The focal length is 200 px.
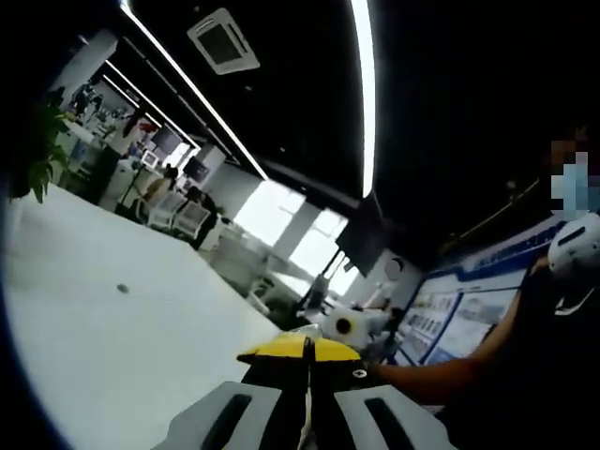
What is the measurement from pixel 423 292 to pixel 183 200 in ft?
15.186

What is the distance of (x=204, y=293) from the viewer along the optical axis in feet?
2.441

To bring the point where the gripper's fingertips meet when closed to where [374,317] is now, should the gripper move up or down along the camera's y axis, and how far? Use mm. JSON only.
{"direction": "down", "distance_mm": 49}

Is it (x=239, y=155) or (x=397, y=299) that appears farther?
(x=239, y=155)

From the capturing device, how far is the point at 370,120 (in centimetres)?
151.9

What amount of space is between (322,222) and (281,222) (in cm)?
114.0

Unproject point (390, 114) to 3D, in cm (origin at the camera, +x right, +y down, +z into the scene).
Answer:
(91.8, -149.7, 178.1)

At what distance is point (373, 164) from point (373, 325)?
233.0 cm

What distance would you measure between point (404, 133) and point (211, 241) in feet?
14.400

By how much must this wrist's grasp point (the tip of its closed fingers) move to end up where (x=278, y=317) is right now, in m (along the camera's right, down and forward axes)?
(-0.379, 0.822, 2.164)

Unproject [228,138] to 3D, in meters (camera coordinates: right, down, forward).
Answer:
(-2.395, -3.129, 4.835)

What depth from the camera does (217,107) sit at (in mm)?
3188

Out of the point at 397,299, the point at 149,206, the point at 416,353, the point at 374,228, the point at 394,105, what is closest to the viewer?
the point at 374,228

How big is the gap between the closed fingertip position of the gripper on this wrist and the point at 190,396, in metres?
0.370

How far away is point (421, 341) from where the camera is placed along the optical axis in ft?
7.553

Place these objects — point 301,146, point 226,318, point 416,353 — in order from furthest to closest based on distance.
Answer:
point 301,146
point 416,353
point 226,318

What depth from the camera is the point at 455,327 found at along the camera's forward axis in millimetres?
1694

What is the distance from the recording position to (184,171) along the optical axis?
9.235 ft

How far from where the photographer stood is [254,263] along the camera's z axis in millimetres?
1727

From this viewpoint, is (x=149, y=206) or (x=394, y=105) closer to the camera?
(x=394, y=105)

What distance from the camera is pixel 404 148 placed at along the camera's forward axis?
2.155 metres

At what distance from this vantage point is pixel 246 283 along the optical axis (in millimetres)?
1647

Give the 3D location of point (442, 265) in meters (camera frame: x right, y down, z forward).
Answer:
(2.685, 0.414, 3.403)

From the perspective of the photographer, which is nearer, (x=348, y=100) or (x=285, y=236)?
(x=348, y=100)

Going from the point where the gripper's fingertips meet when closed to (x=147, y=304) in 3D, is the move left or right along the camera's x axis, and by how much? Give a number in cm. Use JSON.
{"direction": "left", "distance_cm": 46.0}

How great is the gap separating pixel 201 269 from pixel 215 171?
6142 millimetres

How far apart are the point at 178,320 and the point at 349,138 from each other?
3.024 m
